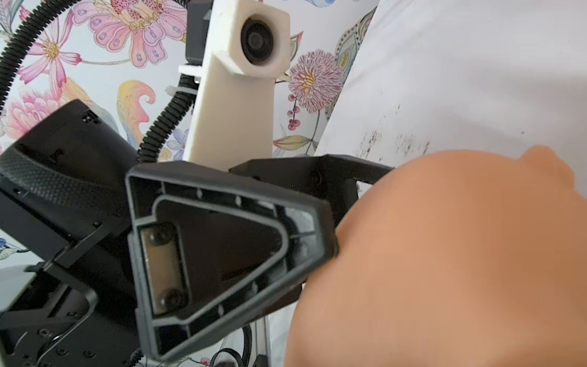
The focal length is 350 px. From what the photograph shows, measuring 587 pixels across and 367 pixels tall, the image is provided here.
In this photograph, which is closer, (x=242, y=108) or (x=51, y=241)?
(x=242, y=108)

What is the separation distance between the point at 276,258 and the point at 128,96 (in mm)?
525

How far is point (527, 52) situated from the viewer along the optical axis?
0.175 metres

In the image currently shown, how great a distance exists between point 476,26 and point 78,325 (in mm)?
299

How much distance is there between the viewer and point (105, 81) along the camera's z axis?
54.3cm

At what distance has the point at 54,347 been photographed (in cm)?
21.7

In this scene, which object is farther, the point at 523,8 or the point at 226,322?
the point at 523,8

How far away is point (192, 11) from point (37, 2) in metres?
0.458

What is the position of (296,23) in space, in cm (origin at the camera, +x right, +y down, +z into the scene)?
(0.9, -22.6, 54.0)

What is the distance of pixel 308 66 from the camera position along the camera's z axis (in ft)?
1.837

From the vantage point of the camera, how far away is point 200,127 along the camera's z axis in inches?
6.03

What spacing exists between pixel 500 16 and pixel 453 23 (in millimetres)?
55

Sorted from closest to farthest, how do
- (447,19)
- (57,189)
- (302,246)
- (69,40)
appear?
(302,246) → (57,189) → (447,19) → (69,40)

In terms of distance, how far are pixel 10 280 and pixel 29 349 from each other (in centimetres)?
3.8

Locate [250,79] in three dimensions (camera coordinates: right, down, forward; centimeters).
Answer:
(-1.7, -4.4, 16.4)

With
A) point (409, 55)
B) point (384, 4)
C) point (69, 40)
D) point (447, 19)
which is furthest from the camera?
point (69, 40)

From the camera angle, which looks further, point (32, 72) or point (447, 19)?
point (32, 72)

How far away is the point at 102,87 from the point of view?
0.546 meters

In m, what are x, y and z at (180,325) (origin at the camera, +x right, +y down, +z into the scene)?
(-0.034, 0.041, 0.117)

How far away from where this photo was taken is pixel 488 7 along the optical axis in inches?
8.78

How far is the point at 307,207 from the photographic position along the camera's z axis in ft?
0.284

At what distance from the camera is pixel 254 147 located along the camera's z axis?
169 millimetres

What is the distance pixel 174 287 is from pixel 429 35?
279 millimetres
